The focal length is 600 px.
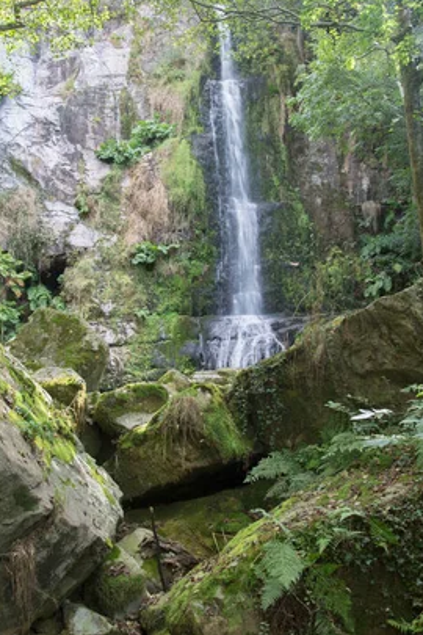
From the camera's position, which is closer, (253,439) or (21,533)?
(21,533)

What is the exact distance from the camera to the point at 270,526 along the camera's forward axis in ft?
13.9

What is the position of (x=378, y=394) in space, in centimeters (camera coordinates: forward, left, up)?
(594, -162, -74)

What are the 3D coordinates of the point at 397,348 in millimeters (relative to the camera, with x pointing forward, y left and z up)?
(5882, -1785, -296)

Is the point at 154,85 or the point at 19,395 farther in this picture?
the point at 154,85

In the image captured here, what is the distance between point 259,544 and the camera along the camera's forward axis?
159 inches

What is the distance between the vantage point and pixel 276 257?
14456 mm

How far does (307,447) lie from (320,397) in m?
0.60

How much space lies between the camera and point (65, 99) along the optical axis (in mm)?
17160

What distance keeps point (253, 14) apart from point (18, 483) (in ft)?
25.3

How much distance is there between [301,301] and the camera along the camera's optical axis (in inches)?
521

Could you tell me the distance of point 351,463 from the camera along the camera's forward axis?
494 cm

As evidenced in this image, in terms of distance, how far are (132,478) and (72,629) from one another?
7.04ft

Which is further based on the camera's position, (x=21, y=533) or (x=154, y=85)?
(x=154, y=85)

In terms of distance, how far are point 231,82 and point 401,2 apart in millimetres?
11047

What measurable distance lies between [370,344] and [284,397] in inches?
43.3

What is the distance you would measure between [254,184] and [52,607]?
12.6 meters

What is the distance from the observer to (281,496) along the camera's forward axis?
5.64 metres

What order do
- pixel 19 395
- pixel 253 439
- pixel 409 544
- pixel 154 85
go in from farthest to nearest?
1. pixel 154 85
2. pixel 253 439
3. pixel 19 395
4. pixel 409 544

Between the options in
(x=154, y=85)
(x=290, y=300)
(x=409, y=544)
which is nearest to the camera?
(x=409, y=544)

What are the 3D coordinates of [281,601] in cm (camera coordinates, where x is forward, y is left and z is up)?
(372, -42, -171)

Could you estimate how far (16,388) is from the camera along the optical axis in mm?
4714

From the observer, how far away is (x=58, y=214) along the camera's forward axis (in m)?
15.5
